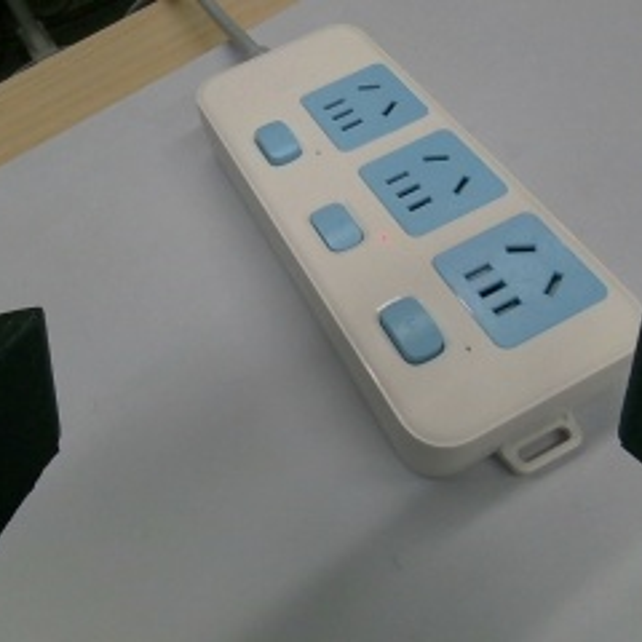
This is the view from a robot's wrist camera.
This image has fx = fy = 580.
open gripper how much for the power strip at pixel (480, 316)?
~7.2 cm
